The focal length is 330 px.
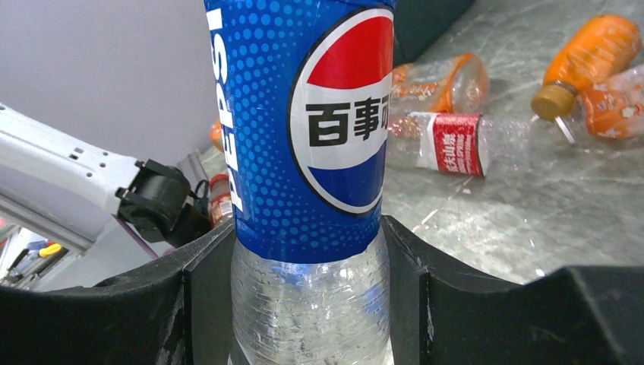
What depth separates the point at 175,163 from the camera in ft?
2.40

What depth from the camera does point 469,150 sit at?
0.34 m

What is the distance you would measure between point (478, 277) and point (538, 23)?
1.843 ft

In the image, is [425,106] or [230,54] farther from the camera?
[425,106]

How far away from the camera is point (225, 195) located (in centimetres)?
48.8

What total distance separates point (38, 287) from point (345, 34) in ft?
2.90

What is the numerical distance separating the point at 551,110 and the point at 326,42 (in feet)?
1.23

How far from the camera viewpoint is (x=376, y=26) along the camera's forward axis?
77 millimetres

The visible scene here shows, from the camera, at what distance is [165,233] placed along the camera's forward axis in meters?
0.43

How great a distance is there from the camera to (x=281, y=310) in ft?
0.35

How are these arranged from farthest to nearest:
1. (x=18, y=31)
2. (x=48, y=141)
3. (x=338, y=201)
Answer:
(x=18, y=31)
(x=48, y=141)
(x=338, y=201)

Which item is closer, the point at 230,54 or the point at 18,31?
the point at 230,54

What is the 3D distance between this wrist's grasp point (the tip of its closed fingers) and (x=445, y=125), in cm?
24.8

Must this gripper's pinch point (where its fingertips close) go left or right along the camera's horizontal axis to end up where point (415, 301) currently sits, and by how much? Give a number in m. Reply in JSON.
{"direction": "right", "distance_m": 0.030}

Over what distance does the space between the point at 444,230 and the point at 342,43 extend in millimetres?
310

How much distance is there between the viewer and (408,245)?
0.10 meters

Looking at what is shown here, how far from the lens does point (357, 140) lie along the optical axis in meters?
0.09

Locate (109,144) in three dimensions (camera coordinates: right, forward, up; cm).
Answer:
(-43.0, 64.3, 7.1)

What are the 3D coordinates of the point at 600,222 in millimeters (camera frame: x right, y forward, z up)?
(238, 285, -36)

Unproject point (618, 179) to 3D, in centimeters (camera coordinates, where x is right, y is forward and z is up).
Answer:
(26.8, 30.1, 0.1)

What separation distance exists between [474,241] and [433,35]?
1.296ft

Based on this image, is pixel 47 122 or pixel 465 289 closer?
pixel 465 289

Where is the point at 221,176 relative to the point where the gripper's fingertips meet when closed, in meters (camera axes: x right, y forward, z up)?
(-0.174, 0.405, 0.026)

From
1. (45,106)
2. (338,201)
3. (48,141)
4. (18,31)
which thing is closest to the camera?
(338,201)

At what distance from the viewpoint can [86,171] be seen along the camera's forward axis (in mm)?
384

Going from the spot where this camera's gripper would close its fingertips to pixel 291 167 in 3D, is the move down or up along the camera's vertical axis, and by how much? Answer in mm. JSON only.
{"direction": "up", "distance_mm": 22}

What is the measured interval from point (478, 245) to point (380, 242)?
0.25 meters
